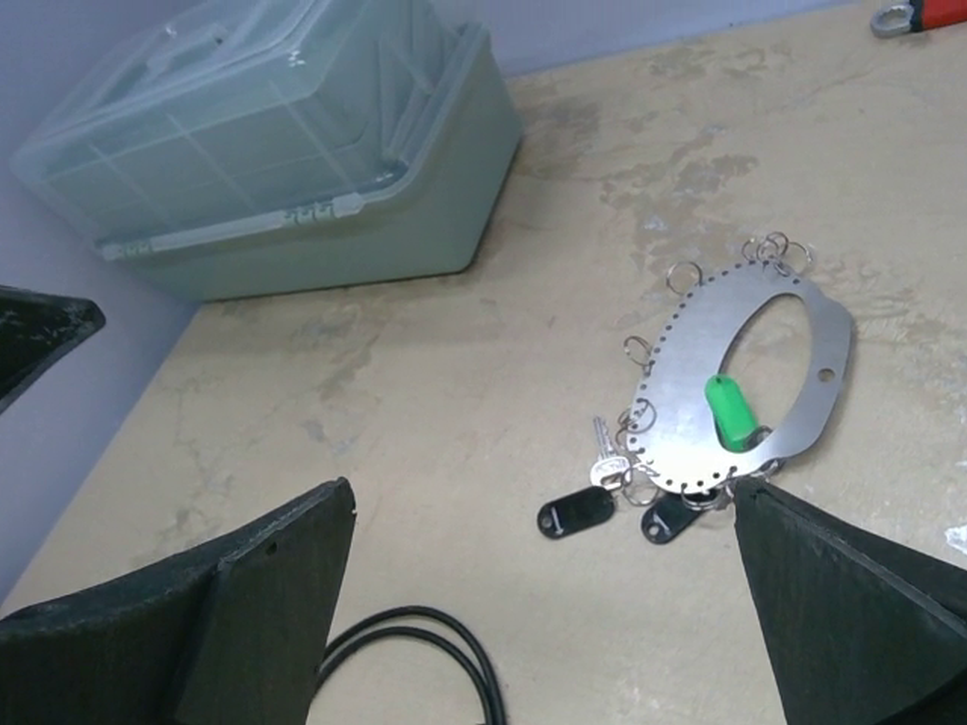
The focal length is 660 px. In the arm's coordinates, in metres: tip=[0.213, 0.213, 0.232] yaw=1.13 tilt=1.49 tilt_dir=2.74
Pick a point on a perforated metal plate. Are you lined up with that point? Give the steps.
Perforated metal plate: pixel (675, 445)
Going straight down, the gripper lands at: (754, 691)
Error right in the picture ≈ -0.019 m
Error up in the picture ≈ 0.132 m
Picture right, in the arm's axes = (cos(yaw), sin(yaw)) = (cos(1.13), sin(1.13)) = (0.427, 0.904)
Picture up, in the arm's axes = (-sin(yaw), cos(yaw)) = (-0.904, 0.427)
Move = error right · picture right + error up · picture up = -0.019 · (0.427, 0.904) + 0.132 · (-0.904, 0.427) = (-0.127, 0.039) m
New position = tip + move = (0.213, 0.213) + (-0.127, 0.039) = (0.086, 0.252) m
Distance to move = √((-0.127)² + 0.039²) = 0.133 m
Lined up (within 0.02 m)? 0.133 ≥ 0.02, so no
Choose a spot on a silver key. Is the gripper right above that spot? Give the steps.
Silver key: pixel (609, 469)
Going straight down, the gripper lands at: (754, 691)
Error right in the picture ≈ -0.063 m
Error up in the picture ≈ 0.128 m
Picture right, in the arm's axes = (cos(yaw), sin(yaw)) = (cos(1.13), sin(1.13)) = (0.427, 0.904)
Picture up, in the arm's axes = (-sin(yaw), cos(yaw)) = (-0.904, 0.427)
Move = error right · picture right + error up · picture up = -0.063 · (0.427, 0.904) + 0.128 · (-0.904, 0.427) = (-0.143, -0.002) m
New position = tip + move = (0.213, 0.213) + (-0.143, -0.002) = (0.070, 0.211) m
Distance to move = √((-0.143)² + (-0.002)²) = 0.143 m
Lined up (within 0.02 m)? 0.143 ≥ 0.02, so no
